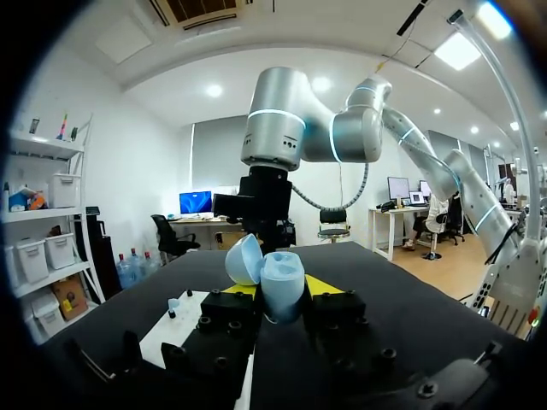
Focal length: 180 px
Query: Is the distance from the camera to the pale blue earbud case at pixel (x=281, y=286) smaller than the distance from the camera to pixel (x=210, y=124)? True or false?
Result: True
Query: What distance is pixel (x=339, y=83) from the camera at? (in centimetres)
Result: ~192.9 centimetres
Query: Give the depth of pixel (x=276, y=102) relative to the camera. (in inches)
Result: ~9.2 inches
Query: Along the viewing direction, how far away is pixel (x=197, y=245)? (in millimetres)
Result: ~2150 millimetres
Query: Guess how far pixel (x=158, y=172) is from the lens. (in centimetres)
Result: ~232.5 centimetres
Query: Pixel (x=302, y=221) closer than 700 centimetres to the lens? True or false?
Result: True
